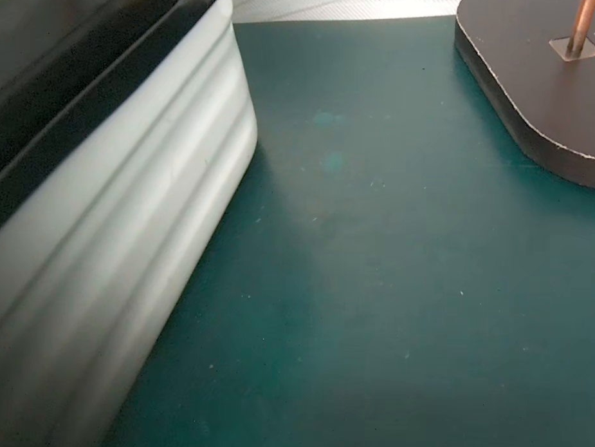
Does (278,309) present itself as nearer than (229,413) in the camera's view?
No

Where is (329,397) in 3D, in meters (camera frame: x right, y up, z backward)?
(0.014, -0.069, -0.177)

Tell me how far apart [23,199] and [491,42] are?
29.5 centimetres

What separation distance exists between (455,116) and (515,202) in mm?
82

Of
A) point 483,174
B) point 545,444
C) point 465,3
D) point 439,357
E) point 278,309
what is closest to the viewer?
point 545,444

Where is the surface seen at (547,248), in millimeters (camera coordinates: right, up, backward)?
(127, -12, -206)

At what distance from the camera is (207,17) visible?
0.689 ft

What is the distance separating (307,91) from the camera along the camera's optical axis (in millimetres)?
335

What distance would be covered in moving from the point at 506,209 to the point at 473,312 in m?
0.067

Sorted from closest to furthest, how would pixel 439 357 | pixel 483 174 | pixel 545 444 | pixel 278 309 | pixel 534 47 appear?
pixel 545 444 < pixel 439 357 < pixel 278 309 < pixel 483 174 < pixel 534 47

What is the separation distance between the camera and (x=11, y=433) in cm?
13.9

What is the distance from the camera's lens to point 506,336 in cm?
18.0

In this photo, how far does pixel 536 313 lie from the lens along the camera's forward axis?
0.184m

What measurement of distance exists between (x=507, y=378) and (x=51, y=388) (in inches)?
6.72

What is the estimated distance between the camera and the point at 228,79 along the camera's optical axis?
23.8cm

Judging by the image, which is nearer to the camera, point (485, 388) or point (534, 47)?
point (485, 388)

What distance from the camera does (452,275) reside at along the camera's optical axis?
206 mm

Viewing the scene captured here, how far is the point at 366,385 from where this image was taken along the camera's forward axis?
17.7cm

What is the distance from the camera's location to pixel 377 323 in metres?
0.195

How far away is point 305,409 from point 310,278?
6.4 centimetres

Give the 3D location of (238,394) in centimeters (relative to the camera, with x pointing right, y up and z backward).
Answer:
(-2.4, -6.9, -18.5)

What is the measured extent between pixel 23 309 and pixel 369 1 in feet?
1.226

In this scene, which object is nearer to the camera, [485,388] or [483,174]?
[485,388]
